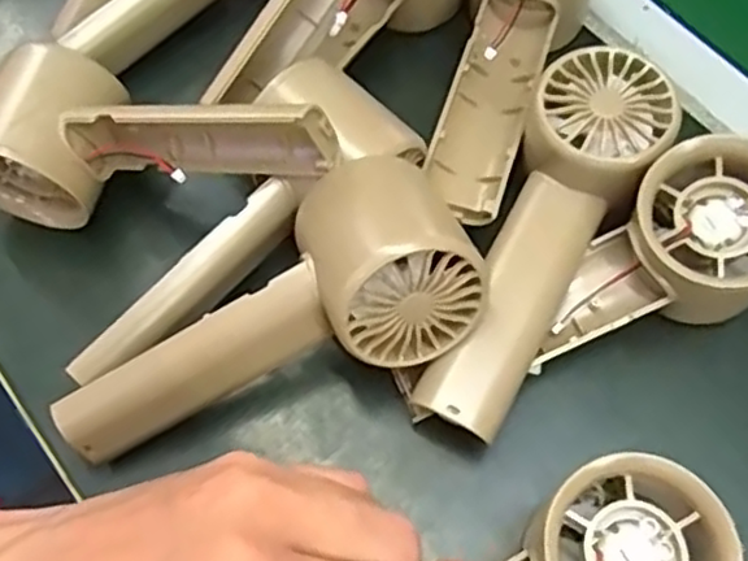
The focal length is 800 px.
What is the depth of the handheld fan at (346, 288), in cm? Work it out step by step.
Endpoints: (91, 462), (427, 182)
Physical size ~ 15.3 cm
Size in pixels = sqrt((427 - 91)**2 + (462 - 182)**2) = 437 px
Depth = focal length * physical size / size in pixels = 800 * 15.3 / 437 = 28.0 cm
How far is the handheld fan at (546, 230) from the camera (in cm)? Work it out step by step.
Endpoints: (636, 53), (441, 417)
Physical size ~ 15.8 cm
Size in pixels = sqrt((636 - 441)**2 + (417 - 53)**2) = 413 px
Depth = focal length * physical size / size in pixels = 800 * 15.8 / 413 = 30.6 cm
